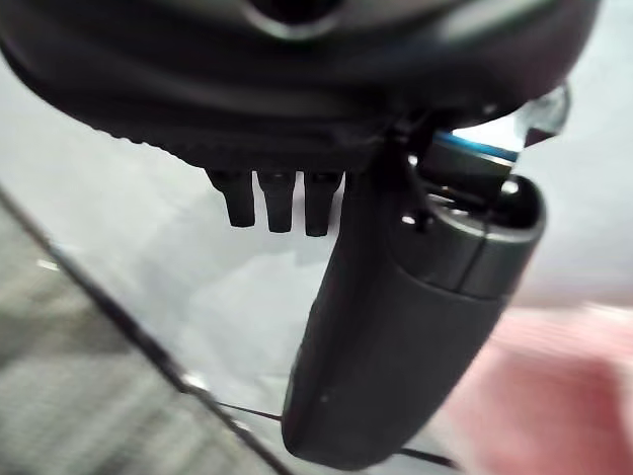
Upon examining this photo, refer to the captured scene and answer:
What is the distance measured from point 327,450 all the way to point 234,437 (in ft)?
2.319

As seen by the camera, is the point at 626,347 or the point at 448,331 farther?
the point at 626,347

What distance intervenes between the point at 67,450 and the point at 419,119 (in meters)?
0.734

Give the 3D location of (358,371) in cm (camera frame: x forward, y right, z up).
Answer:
(8.3, 1.2, -3.7)

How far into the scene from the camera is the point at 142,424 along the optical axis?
1.896 ft

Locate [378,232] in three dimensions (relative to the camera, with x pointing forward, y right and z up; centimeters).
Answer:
(6.6, 1.3, 0.1)

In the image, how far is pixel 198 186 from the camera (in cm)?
25.7

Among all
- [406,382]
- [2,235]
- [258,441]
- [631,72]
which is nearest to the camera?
[406,382]

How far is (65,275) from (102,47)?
28.03 inches

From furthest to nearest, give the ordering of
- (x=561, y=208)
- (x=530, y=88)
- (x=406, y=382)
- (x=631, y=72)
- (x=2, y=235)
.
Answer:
(x=2, y=235) > (x=561, y=208) > (x=631, y=72) > (x=406, y=382) > (x=530, y=88)

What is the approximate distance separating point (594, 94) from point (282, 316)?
0.277m

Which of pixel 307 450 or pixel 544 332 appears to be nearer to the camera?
pixel 307 450

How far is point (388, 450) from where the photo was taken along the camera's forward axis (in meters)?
0.103

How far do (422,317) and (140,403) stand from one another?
27.96 inches

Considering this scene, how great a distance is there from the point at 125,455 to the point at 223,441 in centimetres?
19.2

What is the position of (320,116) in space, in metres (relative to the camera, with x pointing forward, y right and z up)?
(0.051, 0.001, 0.020)

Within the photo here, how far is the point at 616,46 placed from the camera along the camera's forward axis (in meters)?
0.101

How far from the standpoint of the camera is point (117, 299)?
57.5 centimetres

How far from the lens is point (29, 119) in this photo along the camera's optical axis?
340 millimetres

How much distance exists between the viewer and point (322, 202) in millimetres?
118

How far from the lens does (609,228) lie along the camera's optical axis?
13.0 centimetres

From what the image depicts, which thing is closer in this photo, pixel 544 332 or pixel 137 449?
pixel 544 332

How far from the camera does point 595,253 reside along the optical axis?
138mm
